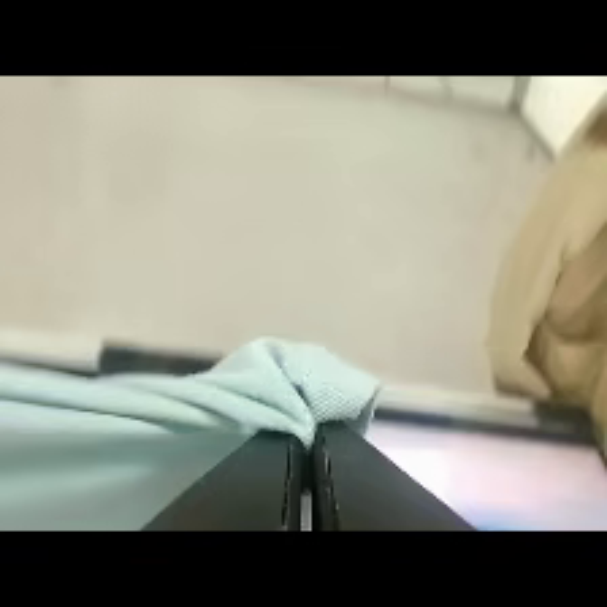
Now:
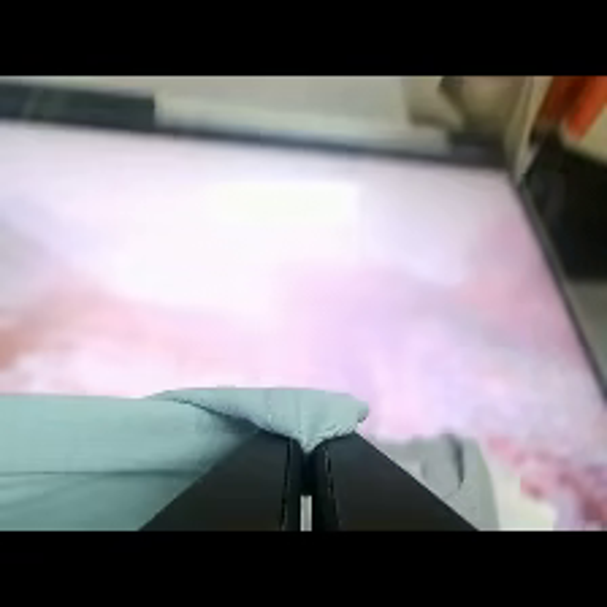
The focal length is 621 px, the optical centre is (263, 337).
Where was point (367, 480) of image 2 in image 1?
on the gripper
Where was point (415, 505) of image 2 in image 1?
on the gripper
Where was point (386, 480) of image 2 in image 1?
on the gripper
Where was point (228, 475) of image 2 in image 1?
on the gripper
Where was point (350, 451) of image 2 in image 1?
on the gripper
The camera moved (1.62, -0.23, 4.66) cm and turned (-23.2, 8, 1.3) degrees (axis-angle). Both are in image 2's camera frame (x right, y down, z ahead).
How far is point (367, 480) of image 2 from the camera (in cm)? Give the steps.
In image 1: it moves with the camera, so can't triangulate
Depth by eye ≈ 11.7 cm
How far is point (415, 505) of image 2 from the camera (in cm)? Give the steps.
In image 1: it moves with the camera, so can't triangulate
Depth by eye ≈ 10.6 cm
